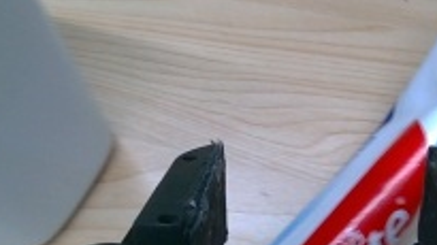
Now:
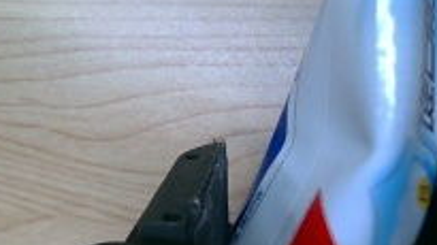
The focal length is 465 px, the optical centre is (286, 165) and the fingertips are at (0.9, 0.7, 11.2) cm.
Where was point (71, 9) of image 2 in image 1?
[254, 61]
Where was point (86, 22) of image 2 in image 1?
[264, 67]
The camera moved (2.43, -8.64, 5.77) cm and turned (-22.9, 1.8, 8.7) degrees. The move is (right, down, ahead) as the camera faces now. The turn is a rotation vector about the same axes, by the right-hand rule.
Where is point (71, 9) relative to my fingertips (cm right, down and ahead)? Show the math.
In image 1: (254, 61)
Lens distortion: small
With the camera's turn undone = (254, 61) rotated by (22.9, -1.8, -8.7) degrees = (197, -158)
Disparity in y = -158 - 9 = -167 px
Pixels from centre = -158 - 165 = -323 px
Depth = (focal length × move down - pixels from centre × move ahead) / disparity = (465 × (-8.64) - (-323) × 5.77) / (-167) = (-4017.6 - (-1863.71)) / (-167) = -2153.89 / (-167) = 12.9 cm
Right of the camera = (x - centre x) × depth / focal length = (71 - 286) × 12.9 / 465 = -6.0 cm
Down from the camera = (y - centre y) × depth / focal length = (9 - 165) × 12.9 / 465 = -4.3 cm
From the fingertips = (right, down, depth) - fingertips = (-6.0, -4.3, 12.9) - (0.9, 0.7, 11.2) = (-6.9, -5.0, 1.7) cm
If I closed now, would that point be between the fingertips? no
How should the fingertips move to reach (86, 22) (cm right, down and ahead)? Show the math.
In image 1: (264, 67)
Lens distortion: small
With the camera's turn undone = (264, 67) rotated by (22.9, -1.8, -8.7) degrees = (210, -151)
Disparity in y = -151 - 22 = -173 px
Pixels from centre = -151 - 165 = -316 px
Depth = (focal length × move down - pixels from centre × move ahead) / disparity = (465 × (-8.64) - (-316) × 5.77) / (-173) = (-4017.6 - (-1823.32)) / (-173) = -2194.28 / (-173) = 12.7 cm
Right of the camera = (x - centre x) × depth / focal length = (86 - 286) × 12.7 / 465 = -5.5 cm
Down from the camera = (y - centre y) × depth / focal length = (22 - 165) × 12.7 / 465 = -3.9 cm
From the fingertips = (right, down, depth) - fingertips = (-5.5, -3.9, 12.7) - (0.9, 0.7, 11.2) = (-6.4, -4.6, 1.5) cm
If I closed now, would that point be between the fingertips? no
